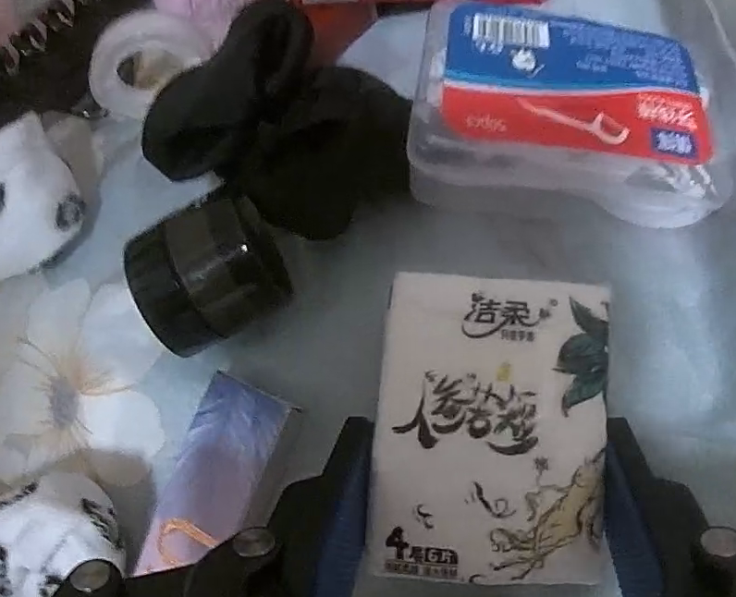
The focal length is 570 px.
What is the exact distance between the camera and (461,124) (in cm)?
12.9

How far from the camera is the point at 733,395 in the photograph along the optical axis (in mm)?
113

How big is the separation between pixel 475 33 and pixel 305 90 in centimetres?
4.7

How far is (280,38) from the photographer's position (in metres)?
0.132

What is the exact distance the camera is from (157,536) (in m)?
0.122

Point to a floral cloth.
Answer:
(49, 398)

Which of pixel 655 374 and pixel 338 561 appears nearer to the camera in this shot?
pixel 338 561

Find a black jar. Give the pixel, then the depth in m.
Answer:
(206,267), 0.123 m

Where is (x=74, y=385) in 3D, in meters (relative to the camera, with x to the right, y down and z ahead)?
(-0.085, 0.025, 0.147)

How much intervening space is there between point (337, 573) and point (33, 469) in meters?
0.112

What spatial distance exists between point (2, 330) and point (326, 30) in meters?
0.140

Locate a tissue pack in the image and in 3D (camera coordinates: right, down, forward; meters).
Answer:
(493,435), at (0.022, 0.025, 0.100)

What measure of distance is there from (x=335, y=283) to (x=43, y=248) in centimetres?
10.0

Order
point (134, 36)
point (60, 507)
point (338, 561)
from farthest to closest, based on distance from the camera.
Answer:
point (134, 36)
point (60, 507)
point (338, 561)

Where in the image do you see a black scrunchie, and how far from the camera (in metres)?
[271,119], 0.133 metres

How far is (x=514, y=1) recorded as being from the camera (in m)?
0.156

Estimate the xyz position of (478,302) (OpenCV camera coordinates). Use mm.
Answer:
(22, 1, 110)

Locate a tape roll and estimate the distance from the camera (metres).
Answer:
(141, 64), 0.173 metres

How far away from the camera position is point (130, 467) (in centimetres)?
13.8

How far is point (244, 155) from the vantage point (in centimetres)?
13.6

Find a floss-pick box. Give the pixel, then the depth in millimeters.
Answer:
(567, 101), 129 millimeters

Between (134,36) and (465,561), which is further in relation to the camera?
(134,36)

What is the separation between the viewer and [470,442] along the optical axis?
0.101m
